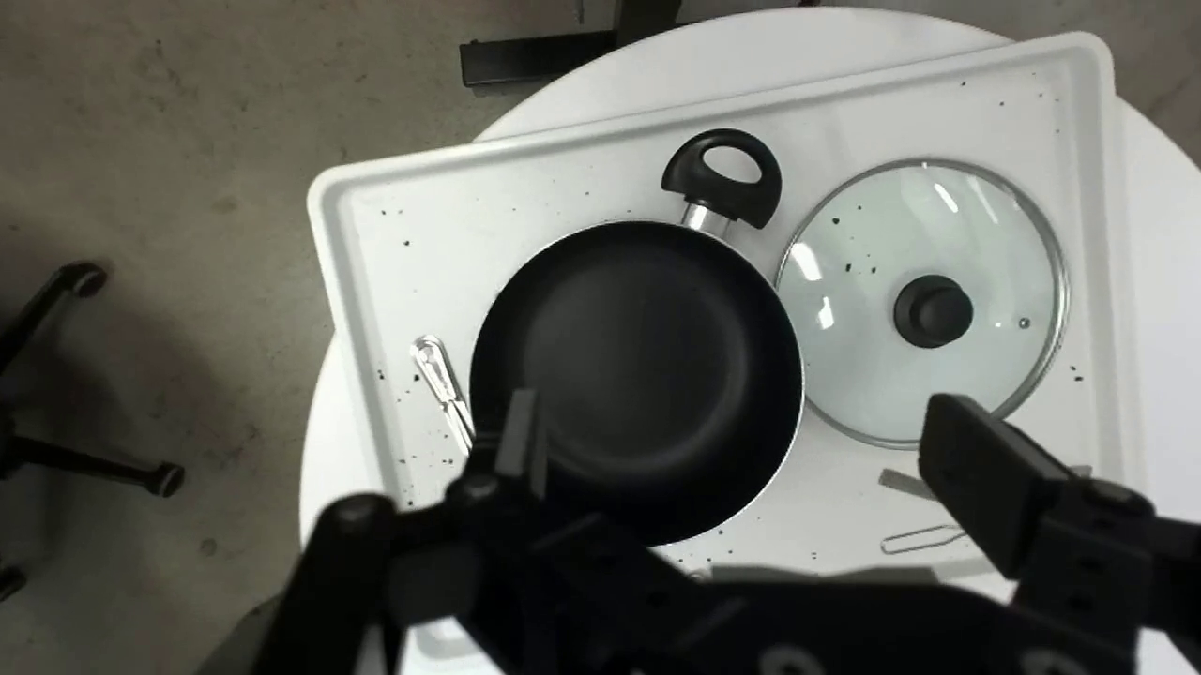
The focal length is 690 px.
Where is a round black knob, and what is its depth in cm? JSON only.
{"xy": [932, 310], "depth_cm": 57.1}
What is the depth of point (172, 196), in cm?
135.0
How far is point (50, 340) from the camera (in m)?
1.397
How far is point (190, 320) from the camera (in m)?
1.391
